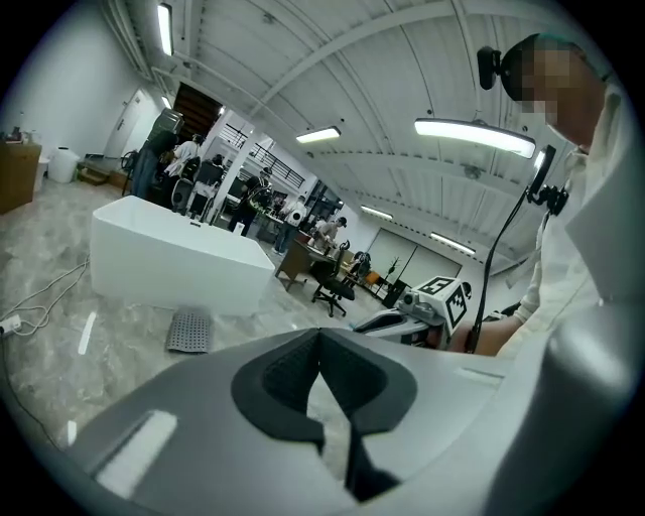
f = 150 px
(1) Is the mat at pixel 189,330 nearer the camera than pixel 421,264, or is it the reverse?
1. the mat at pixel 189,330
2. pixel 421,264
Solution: 1
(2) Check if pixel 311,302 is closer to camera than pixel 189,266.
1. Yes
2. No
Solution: 2
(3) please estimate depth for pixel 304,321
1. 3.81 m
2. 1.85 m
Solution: 2
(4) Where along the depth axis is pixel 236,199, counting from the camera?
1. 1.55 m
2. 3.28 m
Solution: 2
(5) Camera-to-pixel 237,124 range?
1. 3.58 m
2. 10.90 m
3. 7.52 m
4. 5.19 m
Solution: 4
